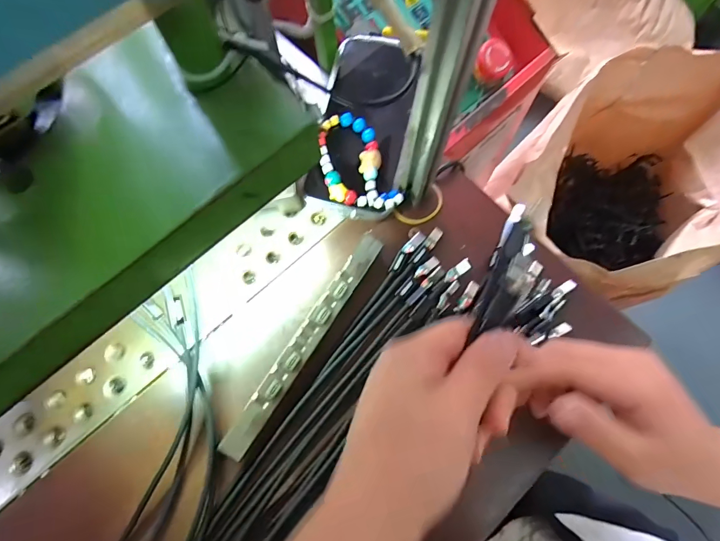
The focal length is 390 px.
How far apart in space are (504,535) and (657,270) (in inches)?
14.50

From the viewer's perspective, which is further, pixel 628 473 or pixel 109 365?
pixel 109 365

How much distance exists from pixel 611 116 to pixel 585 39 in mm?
957

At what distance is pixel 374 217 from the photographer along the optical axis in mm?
318

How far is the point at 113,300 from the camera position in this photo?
18.3 cm

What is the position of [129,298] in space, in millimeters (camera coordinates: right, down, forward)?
(-113, 14, 191)

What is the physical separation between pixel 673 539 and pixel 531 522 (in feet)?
0.39

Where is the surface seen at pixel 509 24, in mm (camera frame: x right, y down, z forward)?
(162, -267, 423)

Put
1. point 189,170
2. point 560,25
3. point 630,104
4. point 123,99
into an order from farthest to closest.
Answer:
1. point 560,25
2. point 630,104
3. point 189,170
4. point 123,99

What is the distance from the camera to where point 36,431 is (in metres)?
0.28

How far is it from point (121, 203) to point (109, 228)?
0.02 m

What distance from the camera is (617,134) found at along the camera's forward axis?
2.426 ft

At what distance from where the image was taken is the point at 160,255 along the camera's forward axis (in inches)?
7.27

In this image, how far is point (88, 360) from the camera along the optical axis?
29.0 cm

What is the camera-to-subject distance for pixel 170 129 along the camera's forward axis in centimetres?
25.7

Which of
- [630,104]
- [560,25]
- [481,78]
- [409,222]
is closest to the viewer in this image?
[409,222]

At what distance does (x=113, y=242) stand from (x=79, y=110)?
7.4 cm

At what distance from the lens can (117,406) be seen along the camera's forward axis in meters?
0.28

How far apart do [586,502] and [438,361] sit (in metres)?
0.30

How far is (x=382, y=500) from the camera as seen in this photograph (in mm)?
168

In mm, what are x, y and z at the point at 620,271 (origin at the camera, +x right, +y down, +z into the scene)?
(317, 2, 474)

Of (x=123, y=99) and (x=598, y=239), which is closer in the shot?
(x=123, y=99)

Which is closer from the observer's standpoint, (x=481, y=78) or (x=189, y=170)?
(x=189, y=170)
